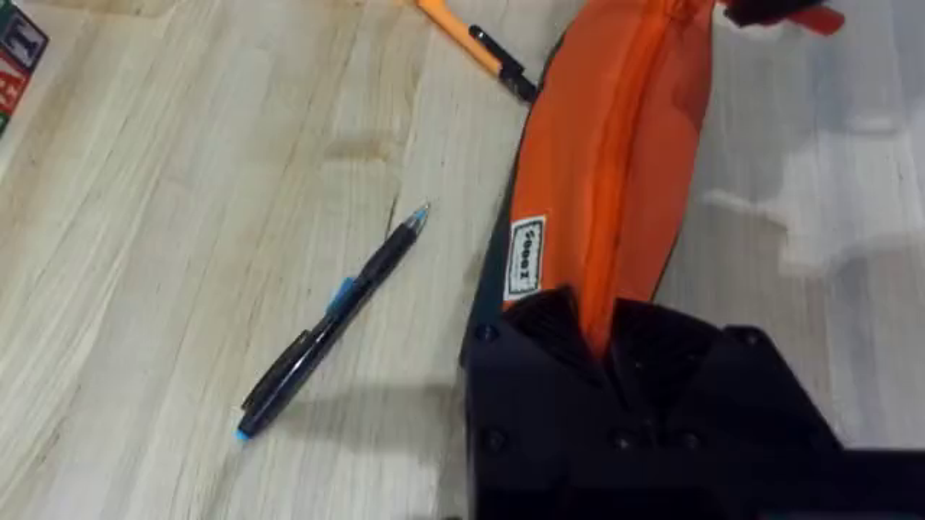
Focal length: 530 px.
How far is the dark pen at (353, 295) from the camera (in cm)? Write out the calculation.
Real size ~ 14.4 cm
Edges: (238, 433), (427, 207)
Size in pixels = sqrt((427 - 238)**2 + (433 - 207)**2) = 295 px
Depth = focal length * real size / size in pixels = 530 * 14.4 / 295 = 25.9 cm
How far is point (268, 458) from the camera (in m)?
0.247
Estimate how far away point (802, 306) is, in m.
0.266
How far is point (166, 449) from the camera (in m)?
0.249
